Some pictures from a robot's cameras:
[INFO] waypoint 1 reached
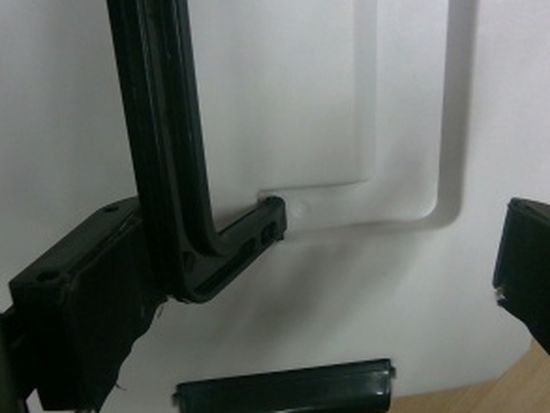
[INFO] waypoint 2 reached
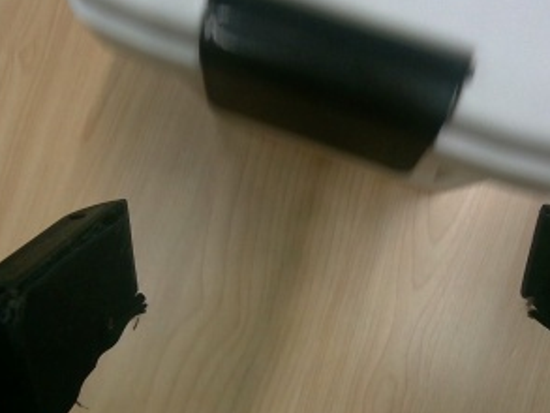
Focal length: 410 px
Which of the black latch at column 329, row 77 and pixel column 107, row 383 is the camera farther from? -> pixel column 107, row 383
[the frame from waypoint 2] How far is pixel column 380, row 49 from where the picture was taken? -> ~3.9 inches
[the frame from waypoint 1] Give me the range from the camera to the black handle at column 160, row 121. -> ~2.7 inches
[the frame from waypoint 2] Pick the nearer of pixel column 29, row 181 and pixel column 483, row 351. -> pixel column 483, row 351
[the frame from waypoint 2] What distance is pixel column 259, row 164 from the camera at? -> ~9.9 inches
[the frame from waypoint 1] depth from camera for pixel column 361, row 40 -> ~4.3 inches
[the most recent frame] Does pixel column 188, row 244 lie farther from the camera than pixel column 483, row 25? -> yes
